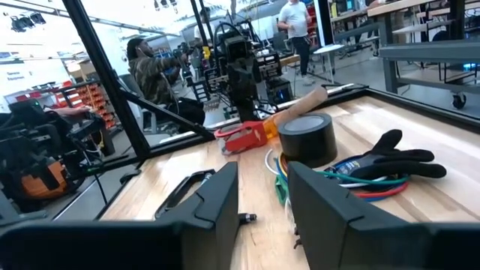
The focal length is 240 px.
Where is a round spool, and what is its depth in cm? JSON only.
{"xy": [305, 133], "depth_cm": 43.1}
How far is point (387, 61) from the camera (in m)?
1.94
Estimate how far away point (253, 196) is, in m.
0.43
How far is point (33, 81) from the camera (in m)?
4.06
